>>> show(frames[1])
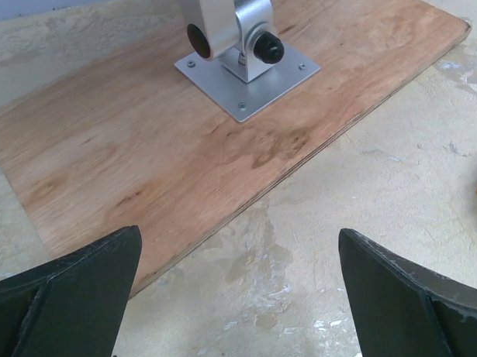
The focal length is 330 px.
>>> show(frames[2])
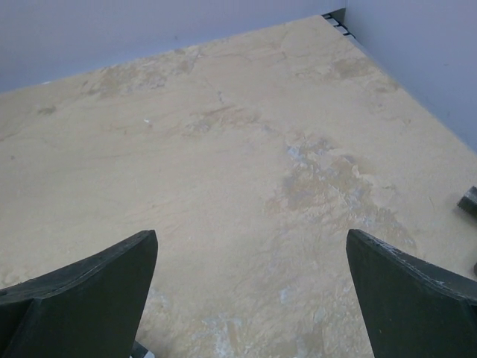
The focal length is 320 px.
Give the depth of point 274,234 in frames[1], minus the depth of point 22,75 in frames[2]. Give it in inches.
-8.3
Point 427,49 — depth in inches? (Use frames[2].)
13.6
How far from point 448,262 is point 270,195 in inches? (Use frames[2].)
5.8
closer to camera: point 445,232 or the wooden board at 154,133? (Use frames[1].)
point 445,232
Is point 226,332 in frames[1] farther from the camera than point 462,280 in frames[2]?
Yes
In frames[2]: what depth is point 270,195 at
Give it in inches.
11.4
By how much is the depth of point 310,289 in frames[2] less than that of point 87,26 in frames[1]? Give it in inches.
6.3
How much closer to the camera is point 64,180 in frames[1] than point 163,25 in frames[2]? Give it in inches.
7.5
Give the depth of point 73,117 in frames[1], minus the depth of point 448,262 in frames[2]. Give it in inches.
2.7
